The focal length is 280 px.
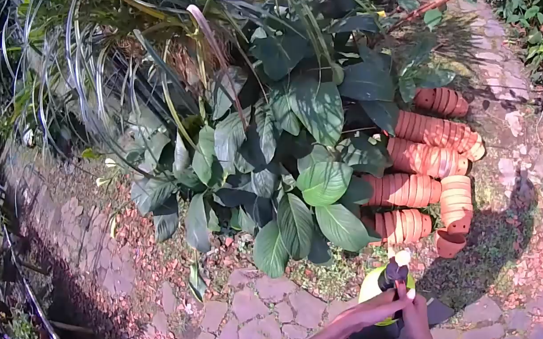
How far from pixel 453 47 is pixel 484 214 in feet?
4.62

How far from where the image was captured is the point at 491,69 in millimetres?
1416

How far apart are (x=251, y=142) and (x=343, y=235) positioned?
1.767ft

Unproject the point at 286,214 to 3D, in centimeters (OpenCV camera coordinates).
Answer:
(6.1, 18.6, 114.3)

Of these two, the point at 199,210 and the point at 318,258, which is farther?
the point at 318,258

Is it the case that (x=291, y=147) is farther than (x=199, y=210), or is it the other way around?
(x=291, y=147)

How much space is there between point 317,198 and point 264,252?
1.021 feet

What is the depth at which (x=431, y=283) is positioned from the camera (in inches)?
44.75

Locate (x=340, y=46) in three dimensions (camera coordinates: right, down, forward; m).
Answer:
(0.345, -0.656, 1.323)

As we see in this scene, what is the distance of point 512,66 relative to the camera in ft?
4.56

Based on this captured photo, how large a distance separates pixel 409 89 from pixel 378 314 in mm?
1018

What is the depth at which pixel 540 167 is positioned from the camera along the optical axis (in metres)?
1.03

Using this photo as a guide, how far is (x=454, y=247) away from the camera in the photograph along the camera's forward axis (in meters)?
1.07

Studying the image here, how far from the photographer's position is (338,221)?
1.09 meters

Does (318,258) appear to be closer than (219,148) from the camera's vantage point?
No

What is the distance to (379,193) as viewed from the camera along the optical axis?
128.5cm

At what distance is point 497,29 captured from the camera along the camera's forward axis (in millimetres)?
1514

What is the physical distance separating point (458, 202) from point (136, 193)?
5.426ft

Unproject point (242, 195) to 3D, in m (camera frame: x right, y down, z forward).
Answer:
(-0.132, 0.118, 1.235)

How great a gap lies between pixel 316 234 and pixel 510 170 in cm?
120.8

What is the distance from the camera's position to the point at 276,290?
1.43 meters
